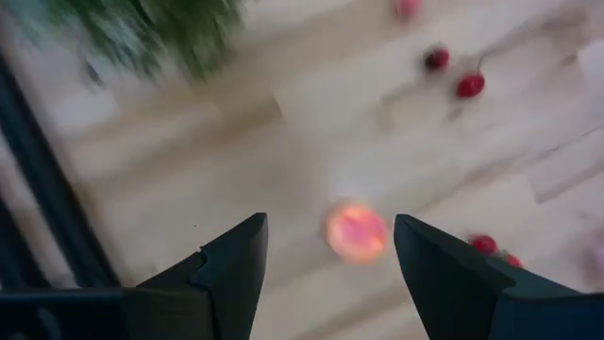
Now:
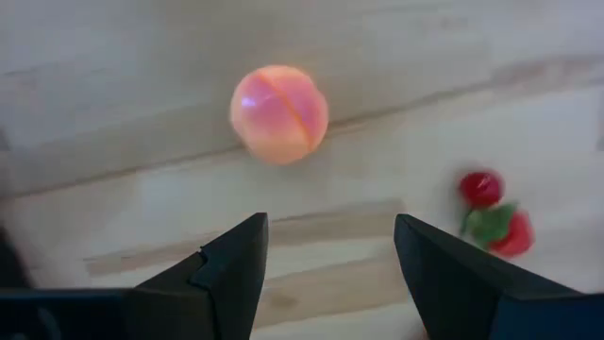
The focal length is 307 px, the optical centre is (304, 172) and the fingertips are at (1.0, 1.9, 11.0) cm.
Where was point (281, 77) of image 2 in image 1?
[360, 215]
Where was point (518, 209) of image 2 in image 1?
[509, 254]
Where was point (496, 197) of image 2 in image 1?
[494, 250]
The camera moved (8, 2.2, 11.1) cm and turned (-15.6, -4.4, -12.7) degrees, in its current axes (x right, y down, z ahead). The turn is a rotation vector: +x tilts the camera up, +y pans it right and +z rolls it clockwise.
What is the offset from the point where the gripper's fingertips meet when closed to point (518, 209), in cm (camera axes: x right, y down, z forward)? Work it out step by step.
Same point in image 1: (509, 254)
Lens distortion: small
Without the rotation = (509, 254) rotated by (15.6, 4.4, 12.7) degrees = (518, 216)
Disparity in y = 216 - 209 = 7 px, too small to triangulate
Depth by eye ≈ 21.6 cm
Right of the camera ≈ 15.3 cm
Down from the camera ≈ 2.6 cm
Offset = (right, down, depth) - fingertips = (15.3, 2.6, 21.6) - (1.0, 1.9, 11.0) = (14.3, 0.7, 10.6) cm
Would the fingertips close on that exact spot? no
